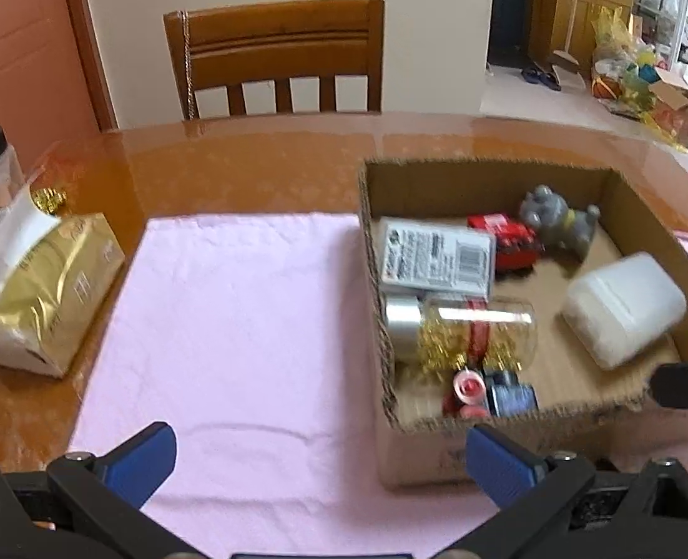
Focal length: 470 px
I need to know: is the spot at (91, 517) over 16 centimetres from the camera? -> No.
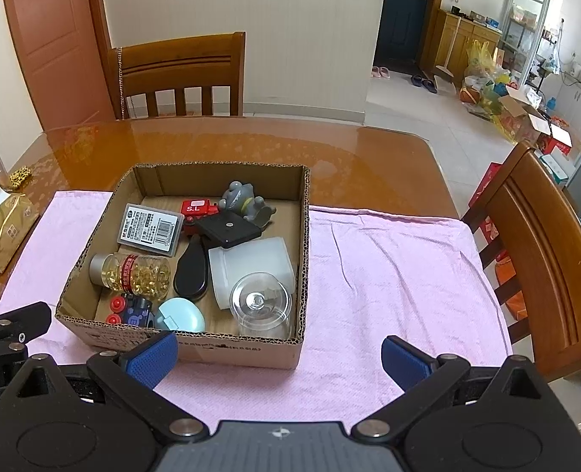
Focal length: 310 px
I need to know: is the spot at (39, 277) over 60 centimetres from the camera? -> No.
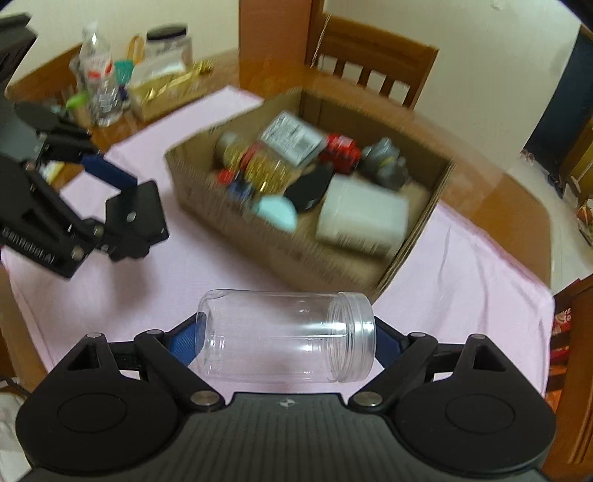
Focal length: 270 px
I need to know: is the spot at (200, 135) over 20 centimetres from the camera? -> Yes.
